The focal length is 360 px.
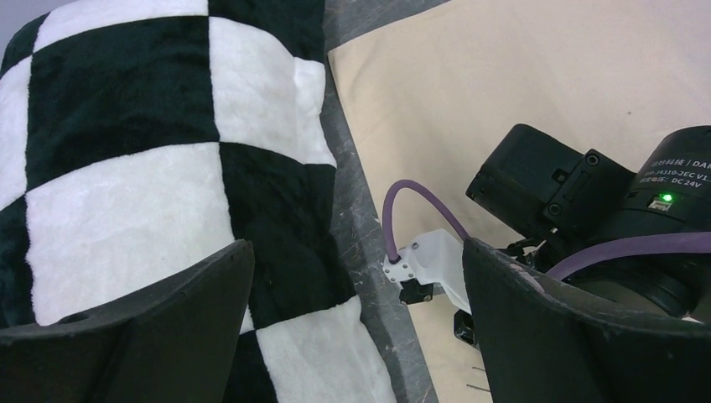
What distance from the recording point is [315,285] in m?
0.313

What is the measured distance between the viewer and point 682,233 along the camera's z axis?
5.35 inches

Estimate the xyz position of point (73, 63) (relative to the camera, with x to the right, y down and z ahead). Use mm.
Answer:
(-252, -122, 314)

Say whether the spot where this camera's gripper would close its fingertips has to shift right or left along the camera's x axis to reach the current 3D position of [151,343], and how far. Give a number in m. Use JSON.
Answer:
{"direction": "left", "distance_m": 0.042}

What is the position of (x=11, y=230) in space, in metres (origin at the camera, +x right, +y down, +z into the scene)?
(-0.272, 0.022, 0.280)

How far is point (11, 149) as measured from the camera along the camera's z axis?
30.3cm

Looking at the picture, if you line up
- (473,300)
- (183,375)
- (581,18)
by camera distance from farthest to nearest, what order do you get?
(581,18)
(473,300)
(183,375)

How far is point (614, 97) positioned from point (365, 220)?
313mm

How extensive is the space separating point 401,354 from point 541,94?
335 mm

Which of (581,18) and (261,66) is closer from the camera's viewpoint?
(261,66)

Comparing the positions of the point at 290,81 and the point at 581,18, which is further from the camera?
the point at 581,18

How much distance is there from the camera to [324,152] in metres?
0.405

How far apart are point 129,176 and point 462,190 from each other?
321mm

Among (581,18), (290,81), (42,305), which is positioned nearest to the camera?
(42,305)

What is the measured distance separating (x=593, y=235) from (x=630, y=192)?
0.025m

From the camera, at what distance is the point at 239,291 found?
0.128 m

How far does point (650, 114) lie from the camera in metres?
0.390

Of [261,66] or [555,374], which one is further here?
[261,66]

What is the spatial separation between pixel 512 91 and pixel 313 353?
14.26 inches

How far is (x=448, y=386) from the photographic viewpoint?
1.192 feet

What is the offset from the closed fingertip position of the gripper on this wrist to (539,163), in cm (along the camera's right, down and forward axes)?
(10.7, -4.2, 6.3)

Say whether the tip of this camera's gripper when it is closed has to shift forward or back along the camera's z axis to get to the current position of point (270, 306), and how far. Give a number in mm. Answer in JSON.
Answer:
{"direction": "forward", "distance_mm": 120}

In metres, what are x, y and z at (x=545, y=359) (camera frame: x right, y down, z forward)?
(0.042, 0.036, 0.082)

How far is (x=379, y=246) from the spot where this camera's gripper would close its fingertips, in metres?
0.272

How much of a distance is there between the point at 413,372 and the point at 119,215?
307mm

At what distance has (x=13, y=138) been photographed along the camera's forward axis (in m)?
0.306

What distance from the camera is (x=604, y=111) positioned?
1.316ft
